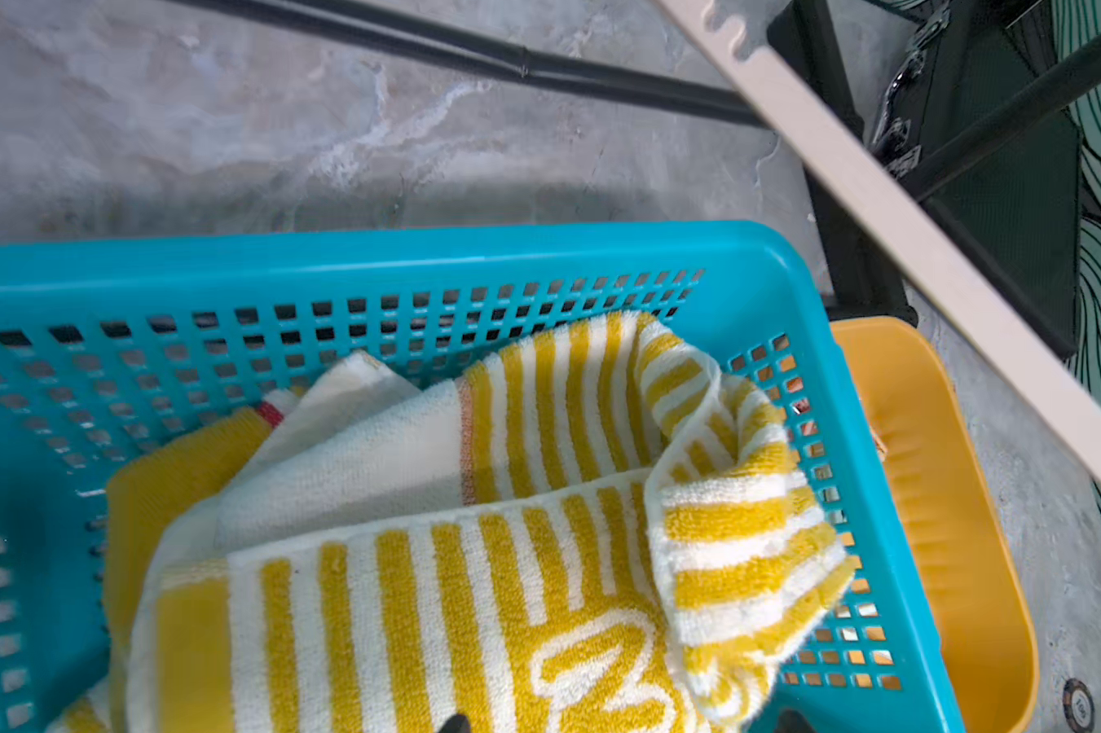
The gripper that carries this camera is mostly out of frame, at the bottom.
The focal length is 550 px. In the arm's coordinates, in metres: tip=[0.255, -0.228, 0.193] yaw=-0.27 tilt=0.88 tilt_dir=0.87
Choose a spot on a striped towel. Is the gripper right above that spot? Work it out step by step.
Striped towel: at (445, 599)
Spot straight below the gripper: (511, 681)
Offset right in the image ~ -0.019 m
Offset up in the image ~ 0.022 m
Image right, in the arm's axes = (cos(yaw), sin(yaw)) = (cos(-0.27), sin(-0.27)) = (0.964, -0.267)
Image up, in the arm's axes = (-sin(yaw), cos(yaw)) = (0.267, 0.964)
Move = offset right * image right + offset up * image up = -0.019 * (0.964, -0.267) + 0.022 * (0.267, 0.964) = (-0.012, 0.026) m
New position = tip + move = (0.255, -0.228) + (-0.012, 0.026) = (0.243, -0.202) m
Length of the move = sqrt((-0.012)**2 + 0.026**2) = 0.029 m
Lined up (within 0.02 m)? 0.029 >= 0.02, so no
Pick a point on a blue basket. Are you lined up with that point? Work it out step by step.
Blue basket: at (359, 258)
Spot straight below the gripper: (511, 681)
Offset right in the image ~ -0.054 m
Offset up in the image ~ 0.118 m
Image right, in the arm's axes = (cos(yaw), sin(yaw)) = (cos(-0.27), sin(-0.27)) = (0.964, -0.267)
Image up, in the arm's axes = (-sin(yaw), cos(yaw)) = (0.267, 0.964)
Move = offset right * image right + offset up * image up = -0.054 * (0.964, -0.267) + 0.118 * (0.267, 0.964) = (-0.021, 0.128) m
New position = tip + move = (0.255, -0.228) + (-0.021, 0.128) = (0.234, -0.100) m
Length of the move = sqrt((-0.021)**2 + 0.128**2) = 0.130 m
Lined up (within 0.02 m)? 0.130 >= 0.02, so no
